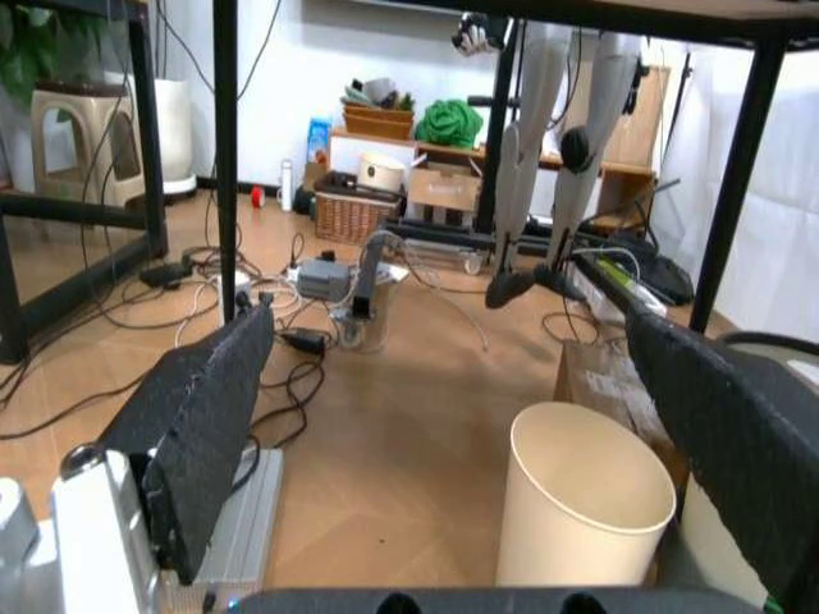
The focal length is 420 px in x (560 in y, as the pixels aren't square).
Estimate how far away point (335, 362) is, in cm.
125.6
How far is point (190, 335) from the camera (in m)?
1.270
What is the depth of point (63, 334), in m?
1.205
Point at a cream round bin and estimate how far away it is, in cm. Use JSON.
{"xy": [579, 466], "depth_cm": 70.4}
